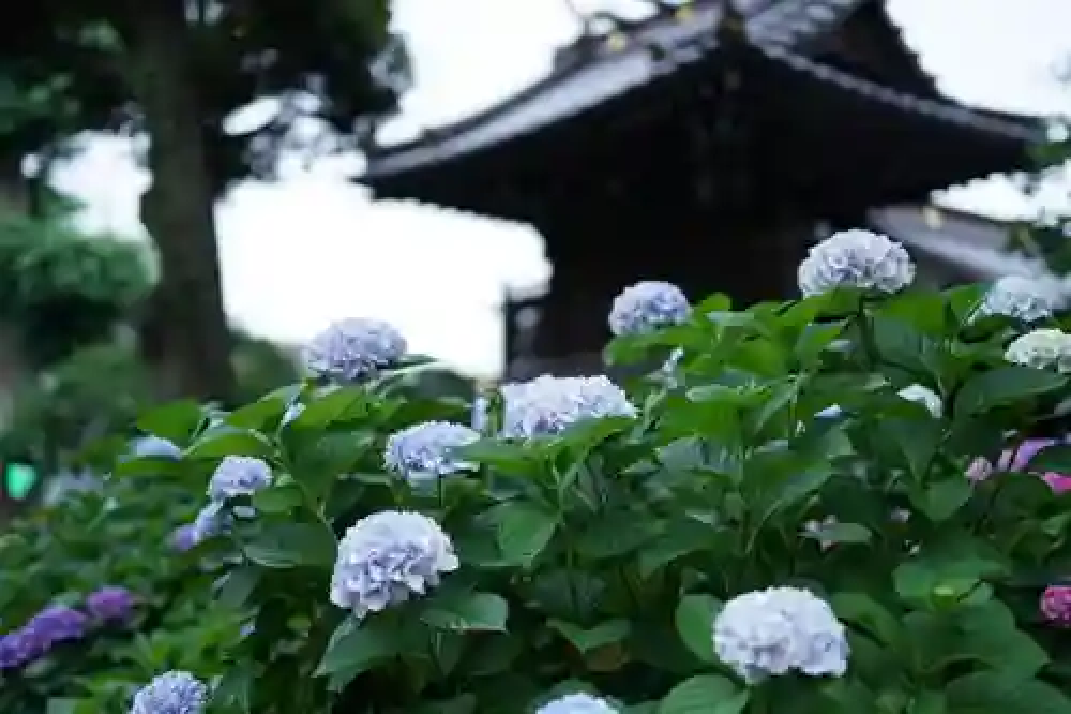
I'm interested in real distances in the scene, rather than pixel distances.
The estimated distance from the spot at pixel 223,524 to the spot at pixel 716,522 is 0.7 metres.
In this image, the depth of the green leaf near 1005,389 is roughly 2.9 metres.
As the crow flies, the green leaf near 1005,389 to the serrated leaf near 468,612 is 0.7 metres.
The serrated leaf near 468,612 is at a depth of 2.7 metres.
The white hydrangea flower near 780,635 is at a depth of 2.5 metres.
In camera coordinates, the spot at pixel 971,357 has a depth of 2.9 metres.
